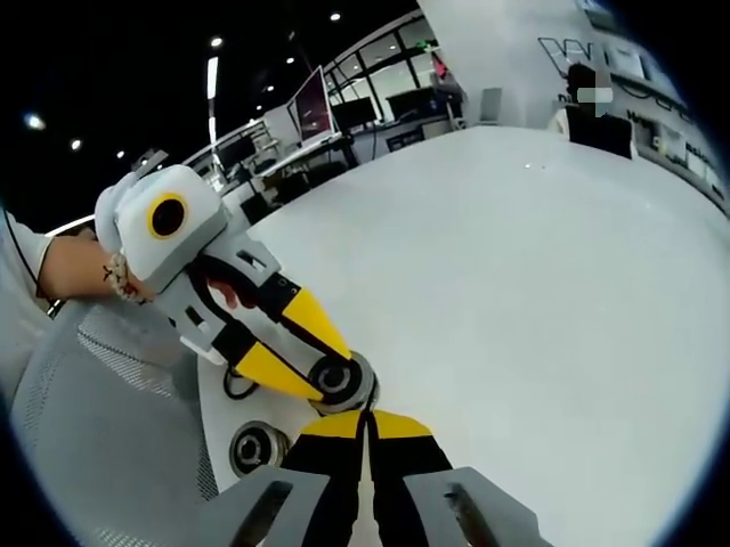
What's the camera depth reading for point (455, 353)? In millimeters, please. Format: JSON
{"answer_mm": 139}
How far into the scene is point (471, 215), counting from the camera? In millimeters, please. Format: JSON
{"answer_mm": 248}
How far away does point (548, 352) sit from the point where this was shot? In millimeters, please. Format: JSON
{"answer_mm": 113}
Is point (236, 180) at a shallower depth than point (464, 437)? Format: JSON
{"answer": false}
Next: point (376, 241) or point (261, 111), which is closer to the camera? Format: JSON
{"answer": "point (376, 241)"}
